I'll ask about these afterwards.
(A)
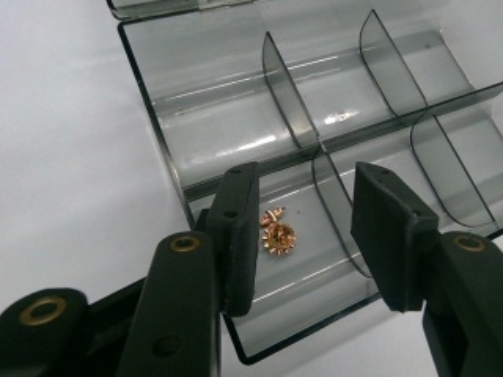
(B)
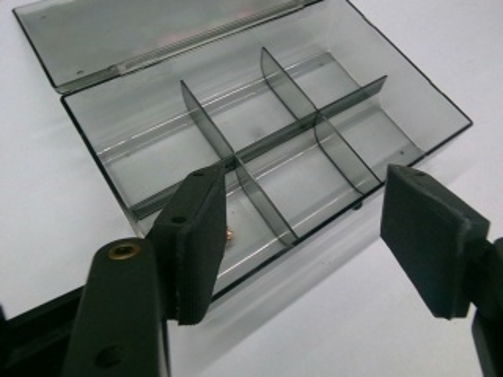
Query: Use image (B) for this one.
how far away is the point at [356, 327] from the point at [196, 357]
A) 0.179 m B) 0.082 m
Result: B
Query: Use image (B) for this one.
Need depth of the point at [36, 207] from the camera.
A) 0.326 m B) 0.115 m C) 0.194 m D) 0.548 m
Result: C
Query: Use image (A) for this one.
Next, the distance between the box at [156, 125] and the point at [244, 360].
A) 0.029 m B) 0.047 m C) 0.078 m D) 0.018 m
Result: C
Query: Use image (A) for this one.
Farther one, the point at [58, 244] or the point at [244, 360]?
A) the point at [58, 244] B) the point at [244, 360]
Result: A
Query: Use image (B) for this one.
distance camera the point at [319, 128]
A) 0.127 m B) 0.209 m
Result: B
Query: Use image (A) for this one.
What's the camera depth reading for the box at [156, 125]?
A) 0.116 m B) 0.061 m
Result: A
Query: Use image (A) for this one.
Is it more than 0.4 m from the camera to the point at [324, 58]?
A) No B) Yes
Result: A
